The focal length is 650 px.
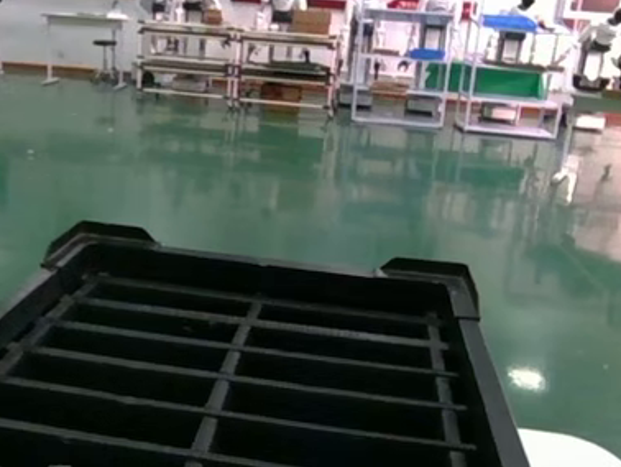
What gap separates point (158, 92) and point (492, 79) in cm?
371.7

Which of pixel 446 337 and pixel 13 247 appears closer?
pixel 446 337

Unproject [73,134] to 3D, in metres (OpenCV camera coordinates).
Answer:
(-1.933, -0.810, 5.097)

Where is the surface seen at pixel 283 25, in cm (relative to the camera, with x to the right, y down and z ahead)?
(-26.2, -200.1, 612.3)

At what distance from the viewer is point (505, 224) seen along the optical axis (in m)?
3.82

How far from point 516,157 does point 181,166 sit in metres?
2.83

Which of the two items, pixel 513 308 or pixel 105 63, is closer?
pixel 513 308

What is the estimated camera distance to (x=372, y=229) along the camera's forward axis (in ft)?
11.49

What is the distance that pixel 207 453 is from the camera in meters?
0.34

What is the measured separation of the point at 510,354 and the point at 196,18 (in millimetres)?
5417

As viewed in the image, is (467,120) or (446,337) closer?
(446,337)

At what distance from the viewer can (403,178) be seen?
463.2 cm

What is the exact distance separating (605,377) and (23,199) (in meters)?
2.91

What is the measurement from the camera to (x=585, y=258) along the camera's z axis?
338.3 cm

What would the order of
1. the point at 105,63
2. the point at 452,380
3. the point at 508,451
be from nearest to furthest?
the point at 508,451 < the point at 452,380 < the point at 105,63

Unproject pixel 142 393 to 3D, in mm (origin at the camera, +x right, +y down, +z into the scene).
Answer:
(-109, 103, 412)

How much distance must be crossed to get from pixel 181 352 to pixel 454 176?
14.805ft

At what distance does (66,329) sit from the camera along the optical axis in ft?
1.51

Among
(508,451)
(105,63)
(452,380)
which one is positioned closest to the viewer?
(508,451)

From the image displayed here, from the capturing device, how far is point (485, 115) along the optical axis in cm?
628.9

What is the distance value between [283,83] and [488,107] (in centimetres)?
199.1

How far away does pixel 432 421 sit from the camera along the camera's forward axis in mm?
400

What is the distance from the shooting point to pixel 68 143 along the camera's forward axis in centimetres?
478.2
